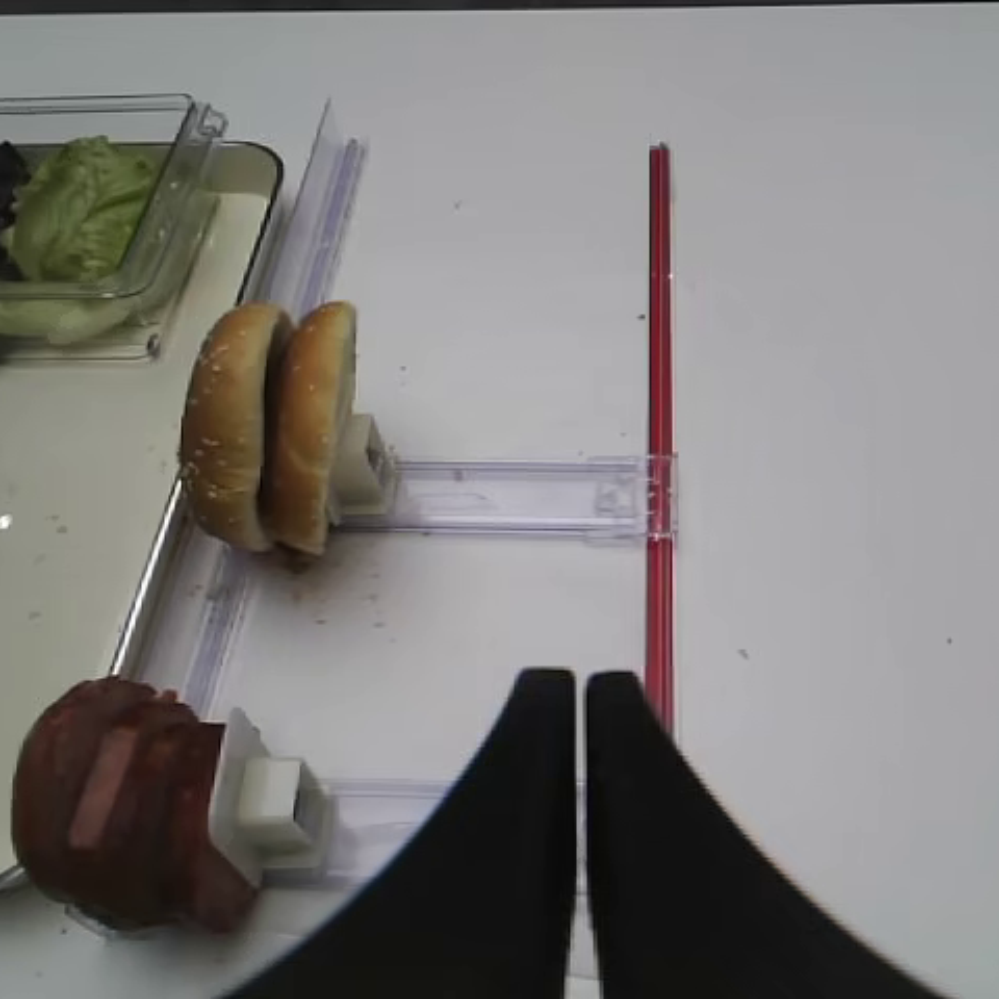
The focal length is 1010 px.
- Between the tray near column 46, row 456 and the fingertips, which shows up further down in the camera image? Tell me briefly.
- In the camera image, the fingertips appear further down.
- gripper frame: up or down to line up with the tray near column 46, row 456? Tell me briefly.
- Shift down.
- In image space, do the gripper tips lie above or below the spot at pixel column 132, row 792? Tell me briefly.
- The gripper tips appear above the spot at pixel column 132, row 792 in the image.
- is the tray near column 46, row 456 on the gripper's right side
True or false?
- False.
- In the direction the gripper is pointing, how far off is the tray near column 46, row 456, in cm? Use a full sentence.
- In the gripper's forward direction, the gap from the tips to the tray near column 46, row 456 measures 28 centimetres.
